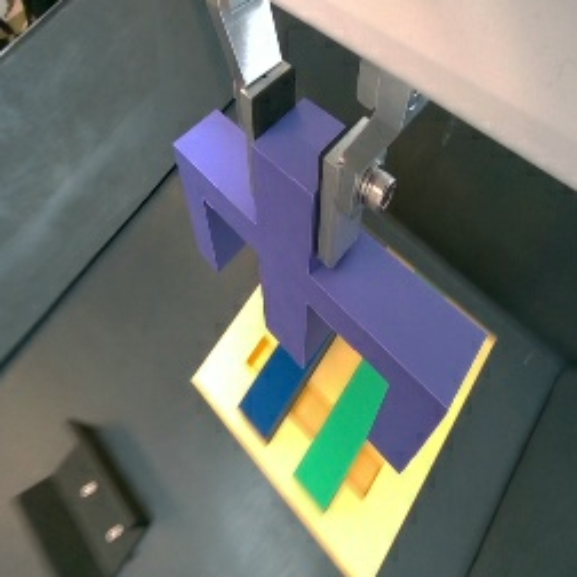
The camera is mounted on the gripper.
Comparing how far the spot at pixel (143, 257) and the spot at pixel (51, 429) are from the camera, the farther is the spot at pixel (143, 257).
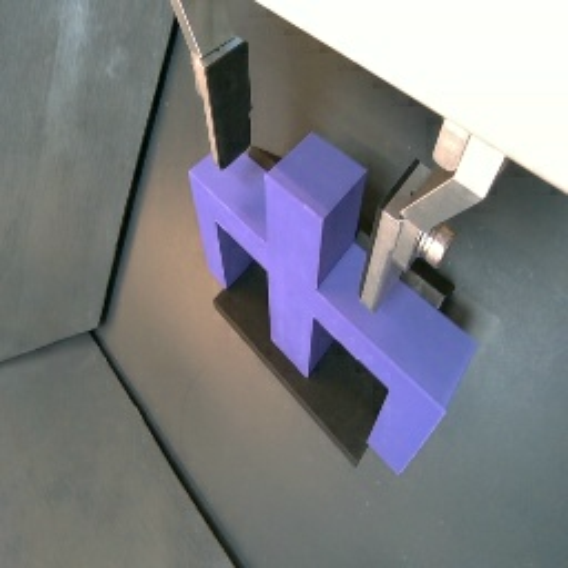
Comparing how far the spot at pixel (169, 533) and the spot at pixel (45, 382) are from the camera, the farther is the spot at pixel (45, 382).
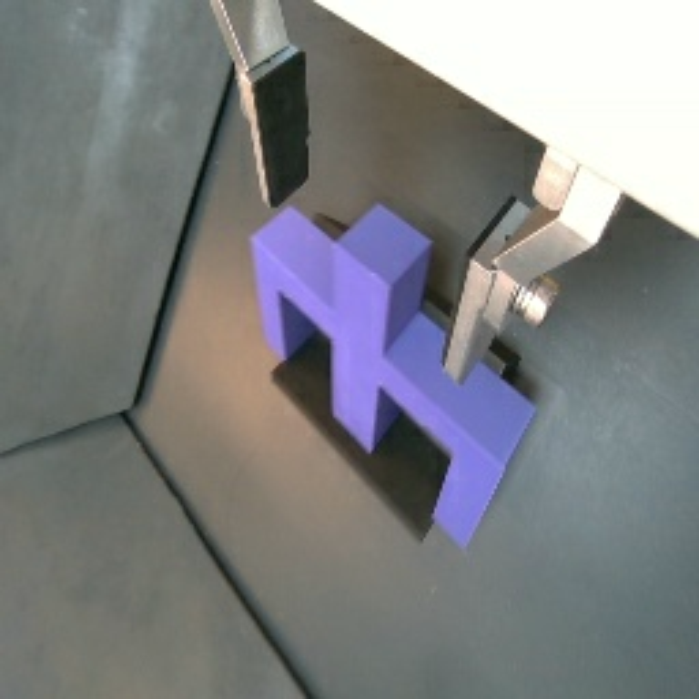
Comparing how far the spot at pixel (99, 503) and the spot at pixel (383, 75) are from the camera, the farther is the spot at pixel (99, 503).
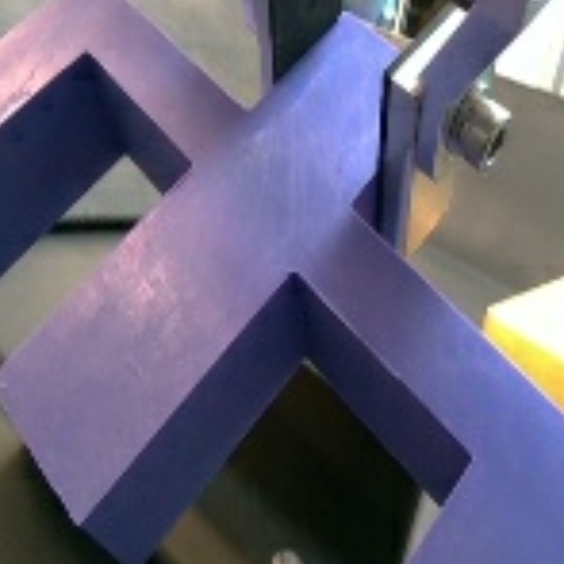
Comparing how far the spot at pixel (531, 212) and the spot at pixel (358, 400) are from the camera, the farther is the spot at pixel (531, 212).
